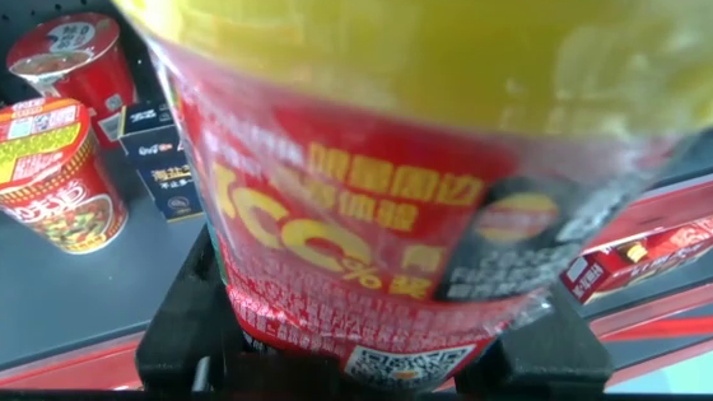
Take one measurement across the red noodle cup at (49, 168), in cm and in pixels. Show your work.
Actual size ≈ 9.1 cm
Edges: (20, 221), (84, 107)
Size in pixels = √((84 - 20)² + (221 - 107)²) = 131 px
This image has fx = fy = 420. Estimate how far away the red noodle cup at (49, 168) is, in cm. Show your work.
Distance from the camera = focal length × actual size / size in pixels = 420 × 9.1 / 131 = 29.2 cm
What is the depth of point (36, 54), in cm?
35.3
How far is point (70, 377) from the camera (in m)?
0.301
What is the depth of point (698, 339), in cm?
102.6
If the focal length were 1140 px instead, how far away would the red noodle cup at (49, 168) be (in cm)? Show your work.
Distance from the camera = focal length × actual size / size in pixels = 1140 × 9.1 / 131 = 79.2 cm
